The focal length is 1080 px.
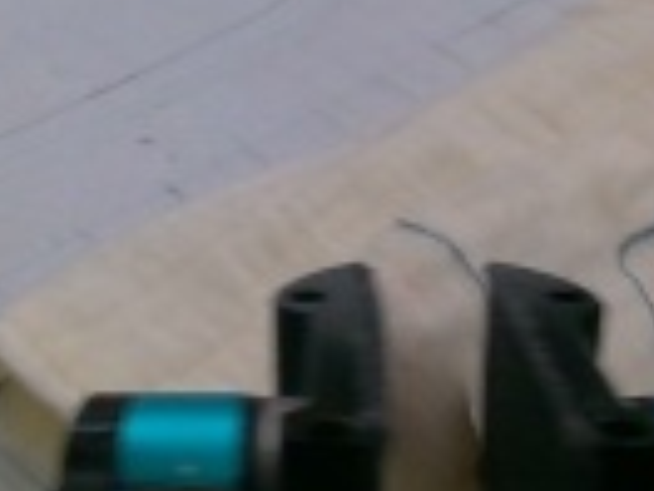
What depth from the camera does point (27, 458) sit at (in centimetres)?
15.3

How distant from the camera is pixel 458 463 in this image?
0.381 feet

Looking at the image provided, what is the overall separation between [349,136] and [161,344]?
7.8 cm

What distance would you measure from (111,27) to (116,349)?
0.358 ft

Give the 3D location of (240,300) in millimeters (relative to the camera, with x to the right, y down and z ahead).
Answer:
(-14, 9, 170)

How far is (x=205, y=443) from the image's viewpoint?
0.080 m

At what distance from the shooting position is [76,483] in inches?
3.13

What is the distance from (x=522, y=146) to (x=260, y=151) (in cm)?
5.3

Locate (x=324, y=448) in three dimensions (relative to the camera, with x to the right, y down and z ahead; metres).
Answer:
(0.000, 0.015, 0.077)

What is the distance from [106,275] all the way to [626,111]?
0.101 metres

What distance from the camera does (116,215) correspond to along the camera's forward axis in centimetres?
19.8

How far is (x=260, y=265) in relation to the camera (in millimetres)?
175

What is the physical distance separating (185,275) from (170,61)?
80 mm

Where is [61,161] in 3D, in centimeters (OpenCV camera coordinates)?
(-5.1, -1.6, 20.8)

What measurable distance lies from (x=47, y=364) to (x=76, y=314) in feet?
0.047

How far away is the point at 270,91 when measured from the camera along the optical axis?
0.761ft

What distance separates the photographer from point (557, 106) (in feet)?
0.682

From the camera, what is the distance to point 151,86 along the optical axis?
22.9cm
